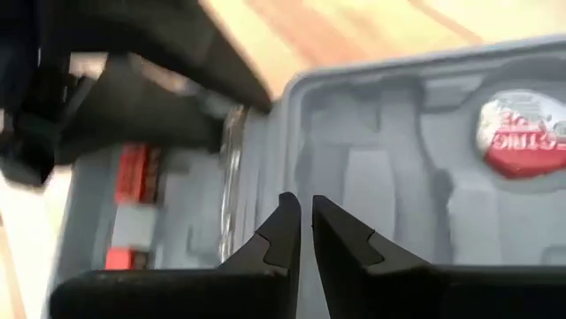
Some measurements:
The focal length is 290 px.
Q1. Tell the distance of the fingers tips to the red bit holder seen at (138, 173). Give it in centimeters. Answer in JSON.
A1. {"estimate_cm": 11.1}

